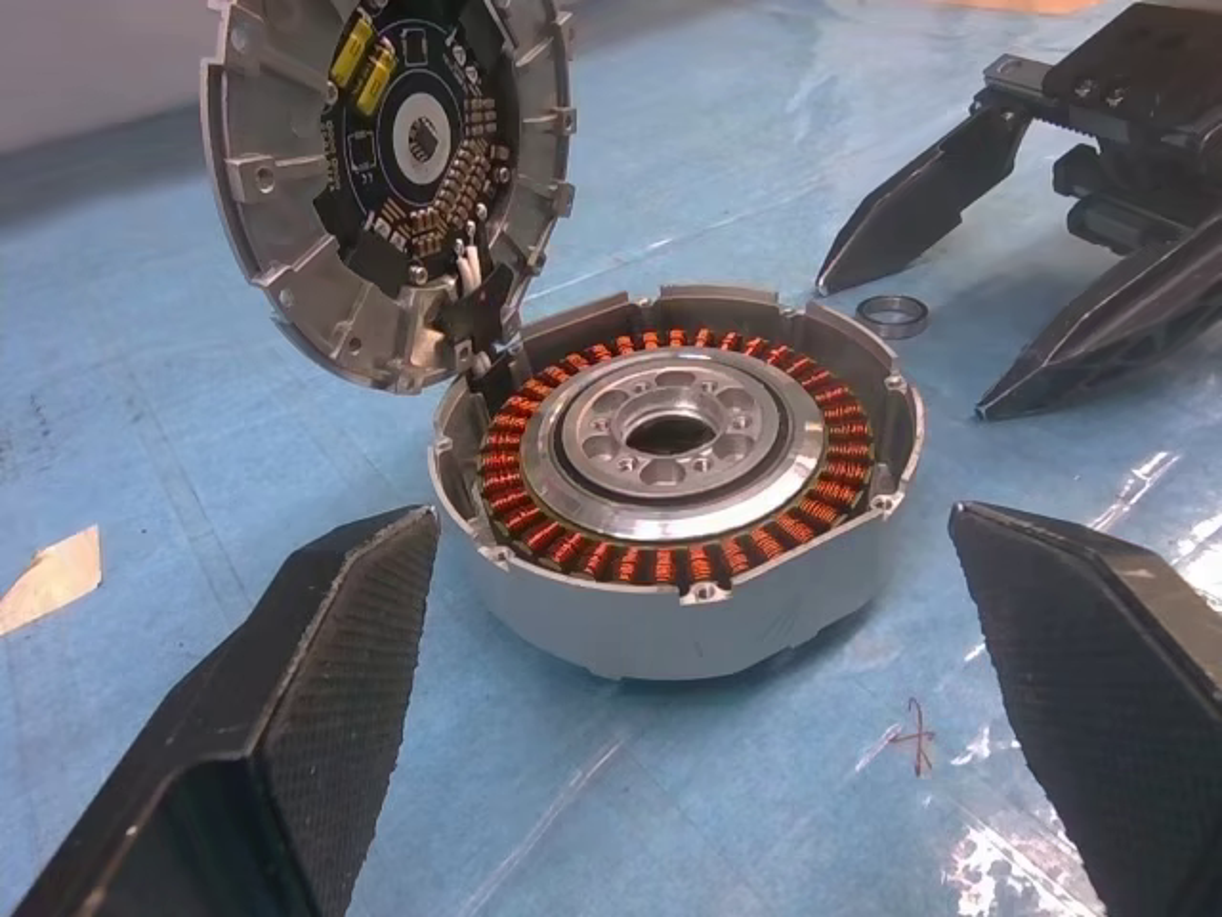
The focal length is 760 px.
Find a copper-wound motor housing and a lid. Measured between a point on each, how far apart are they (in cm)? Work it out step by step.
Copper-wound motor housing: at (673, 486), depth ≈ 13.9 cm
Lid: at (388, 134), depth ≈ 13.3 cm
Gap across the image ≈ 8.1 cm
Depth gap = 13.9 - 13.3 = 0.6 cm
Distance = √(gap across the image² + depth gap²) = √(8.1² + 0.6²) = 8.1 cm
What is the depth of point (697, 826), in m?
0.126
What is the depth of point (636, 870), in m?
0.122
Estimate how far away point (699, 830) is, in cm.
12.6
